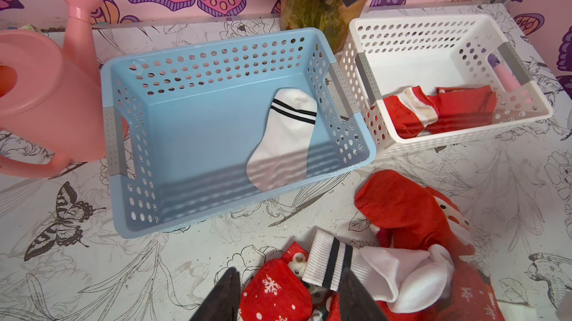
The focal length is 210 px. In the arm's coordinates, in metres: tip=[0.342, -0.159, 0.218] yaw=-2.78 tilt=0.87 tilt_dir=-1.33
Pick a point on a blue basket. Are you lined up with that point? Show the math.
Blue basket: pixel (191, 96)
Spot straight below the gripper: (269, 263)
Gap right in the image ≈ -0.136 m
Gap up in the image ≈ 0.234 m
Image right, in the arm's axes = (cos(yaw), sin(yaw)) = (cos(-2.78), sin(-2.78)) = (-0.935, -0.354)
Image up, in the arm's axes = (-sin(yaw), cos(yaw)) = (0.354, -0.935)
Move = gap right × image right + gap up × image up = -0.136 × (-0.935, -0.354) + 0.234 × (0.354, -0.935) = (0.210, -0.171) m
New position = tip + move = (0.342, -0.159) + (0.210, -0.171) = (0.552, -0.330) m
Distance to move = √(0.210² + (-0.171)²) = 0.271 m
Lined up (within 0.02 m)? 0.271 ≥ 0.02, so no
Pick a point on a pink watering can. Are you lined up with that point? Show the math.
Pink watering can: pixel (51, 100)
Spot straight below the gripper: (269, 263)
Gap right in the image ≈ -0.224 m
Gap up in the image ≈ 0.142 m
Image right, in the arm's axes = (cos(yaw), sin(yaw)) = (cos(-2.78), sin(-2.78)) = (-0.935, -0.354)
Image up, in the arm's axes = (-sin(yaw), cos(yaw)) = (0.354, -0.935)
Move = gap right × image right + gap up × image up = -0.224 × (-0.935, -0.354) + 0.142 × (0.354, -0.935) = (0.260, -0.053) m
New position = tip + move = (0.342, -0.159) + (0.260, -0.053) = (0.602, -0.212) m
Distance to move = √(0.260² + (-0.053)²) = 0.265 m
Lined up (within 0.02 m)? 0.265 ≥ 0.02, so no
